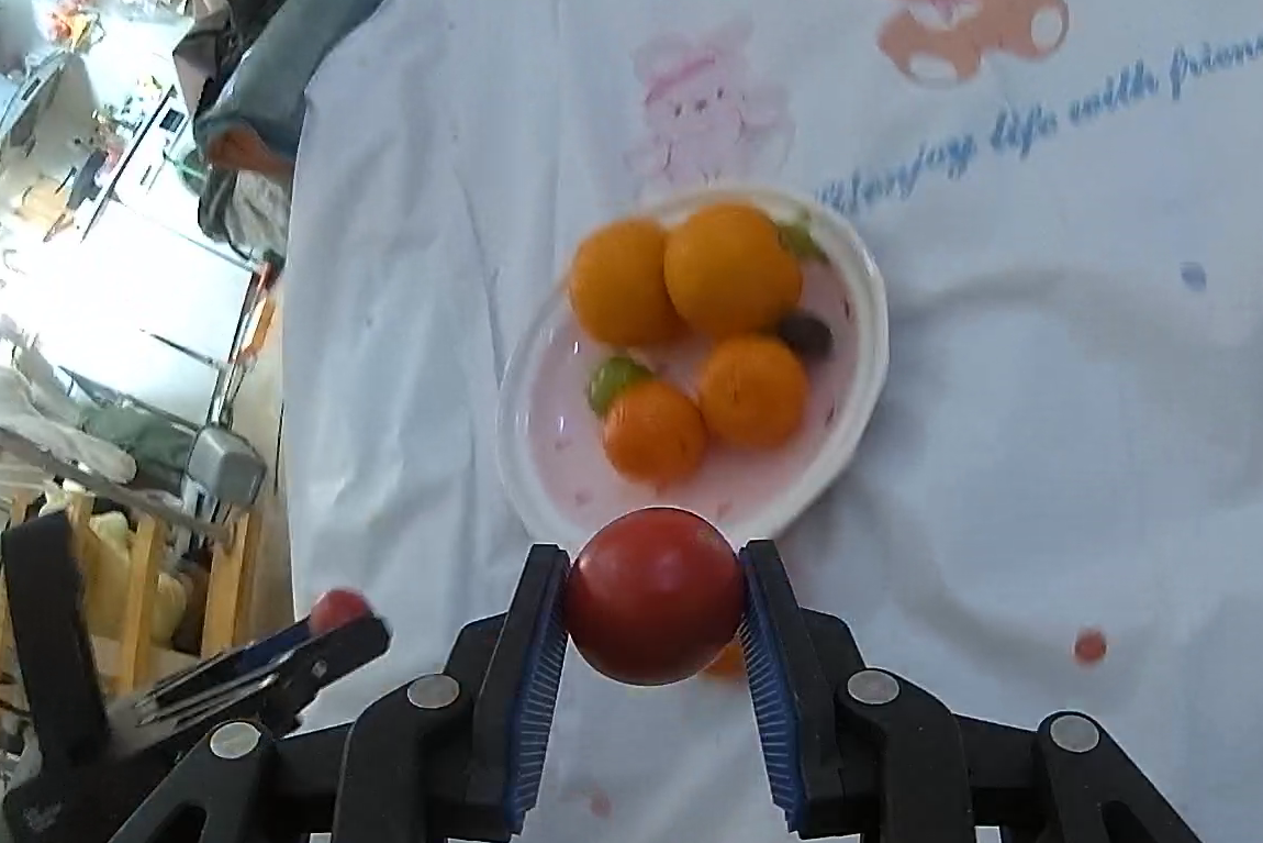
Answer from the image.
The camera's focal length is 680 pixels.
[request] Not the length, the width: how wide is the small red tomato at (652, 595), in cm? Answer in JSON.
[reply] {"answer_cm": 3.1}
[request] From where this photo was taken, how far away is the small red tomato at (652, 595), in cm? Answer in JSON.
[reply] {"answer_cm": 10.1}
